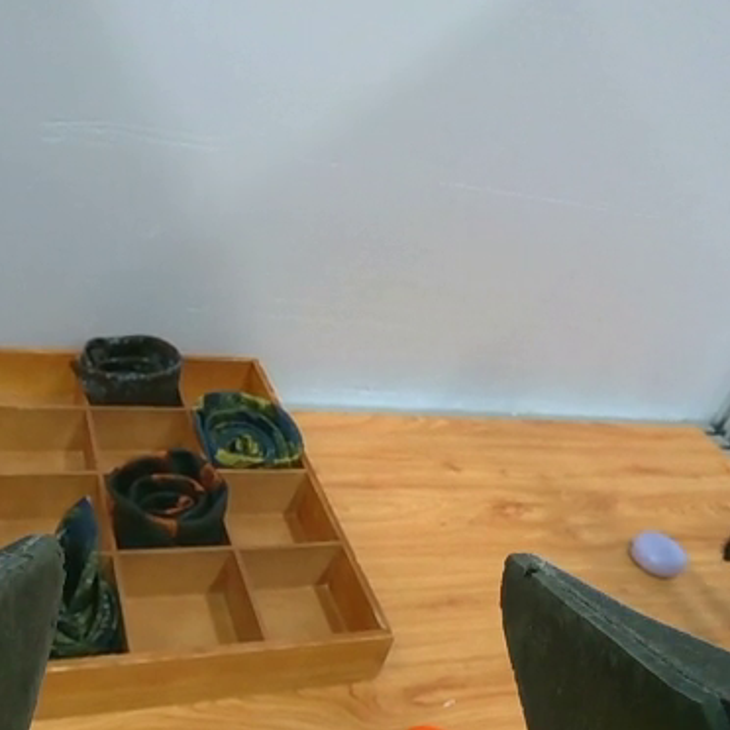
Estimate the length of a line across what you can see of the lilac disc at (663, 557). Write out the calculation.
Actual span ≈ 4.9 cm
Edge pixels: (632, 541), (683, 567)
Apparent span = √((683 - 632)² + (567 - 541)²) = 57 px
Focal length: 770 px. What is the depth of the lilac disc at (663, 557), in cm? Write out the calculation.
Distance from the camera = focal length × actual span / apparent span = 770 × 4.9 / 57 = 66.2 cm
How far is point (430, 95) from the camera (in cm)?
64.8
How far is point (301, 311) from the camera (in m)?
0.75
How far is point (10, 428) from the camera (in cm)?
61.6
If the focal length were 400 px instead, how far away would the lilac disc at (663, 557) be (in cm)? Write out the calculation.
Distance from the camera = focal length × actual span / apparent span = 400 × 4.9 / 57 = 34.4 cm
